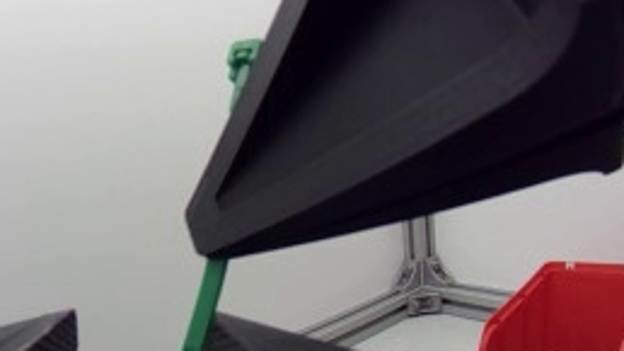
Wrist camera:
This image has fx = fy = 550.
The point at (356, 332) vs the point at (52, 10): how much deeper into the scene is the first?
Options: 3.6 inches | 6.0 inches | 10.0 inches | 16.8 inches
-> 10.0 inches
Tell me the distance from the viewpoint to the point at (499, 325).
Options: 19.2 inches | 90.2 inches | 8.9 inches | 41.6 inches
-> 19.2 inches
Estimate depth: the point at (139, 260).
Options: 23.9 inches | 50.7 inches
-> 23.9 inches
